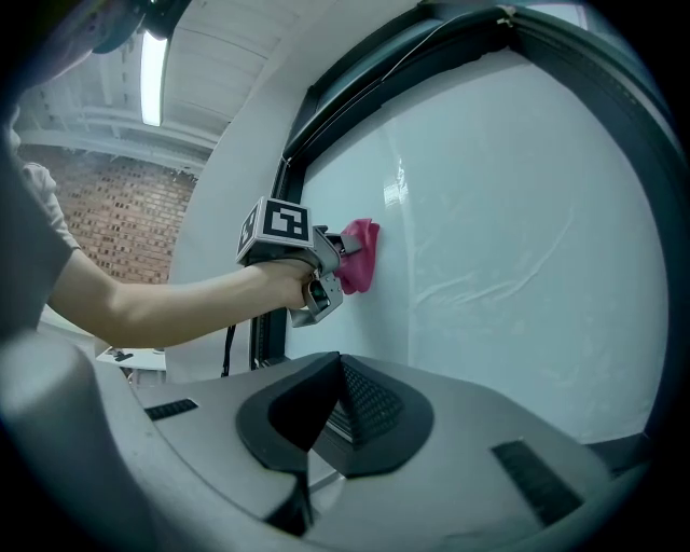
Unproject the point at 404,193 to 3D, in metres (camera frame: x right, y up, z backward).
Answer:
(0.117, 0.144, -0.269)

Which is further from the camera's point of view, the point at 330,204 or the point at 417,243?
the point at 330,204

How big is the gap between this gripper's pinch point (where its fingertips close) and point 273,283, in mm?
103

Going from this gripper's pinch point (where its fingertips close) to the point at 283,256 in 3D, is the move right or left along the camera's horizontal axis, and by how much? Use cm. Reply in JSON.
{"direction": "left", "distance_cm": 6.0}

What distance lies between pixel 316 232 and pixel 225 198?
50.6cm

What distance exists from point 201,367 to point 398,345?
0.56 meters

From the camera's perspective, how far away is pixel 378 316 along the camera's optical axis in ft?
0.87

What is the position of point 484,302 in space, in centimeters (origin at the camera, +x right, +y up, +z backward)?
(17.6, -3.7, -15.9)

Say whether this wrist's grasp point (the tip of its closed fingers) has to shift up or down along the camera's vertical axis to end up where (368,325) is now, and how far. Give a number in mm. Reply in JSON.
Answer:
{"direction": "down", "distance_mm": 40}

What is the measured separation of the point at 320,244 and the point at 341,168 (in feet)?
1.18

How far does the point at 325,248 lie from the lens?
197mm

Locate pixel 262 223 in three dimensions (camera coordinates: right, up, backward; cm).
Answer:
(-8.2, 5.1, -15.9)

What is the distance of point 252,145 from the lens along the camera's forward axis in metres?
0.54

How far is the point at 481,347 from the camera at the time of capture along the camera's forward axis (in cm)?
15.0

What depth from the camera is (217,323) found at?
0.498 ft

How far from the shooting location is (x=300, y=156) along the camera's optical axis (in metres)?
0.54

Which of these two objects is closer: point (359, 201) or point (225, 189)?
point (359, 201)

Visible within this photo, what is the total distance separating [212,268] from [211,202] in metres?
0.23

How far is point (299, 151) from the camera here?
51.6 cm

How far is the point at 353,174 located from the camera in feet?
1.27

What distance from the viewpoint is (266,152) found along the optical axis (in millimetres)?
585

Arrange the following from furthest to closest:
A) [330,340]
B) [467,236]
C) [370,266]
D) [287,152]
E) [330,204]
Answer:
[287,152]
[330,204]
[330,340]
[370,266]
[467,236]

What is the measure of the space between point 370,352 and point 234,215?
58.6 centimetres

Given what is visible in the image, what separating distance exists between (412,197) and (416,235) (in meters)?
0.07

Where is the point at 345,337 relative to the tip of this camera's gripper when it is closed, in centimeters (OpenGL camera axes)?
(1.7, -7.7, -20.2)

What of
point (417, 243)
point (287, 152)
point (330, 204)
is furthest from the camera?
point (287, 152)

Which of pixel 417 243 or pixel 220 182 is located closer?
pixel 417 243
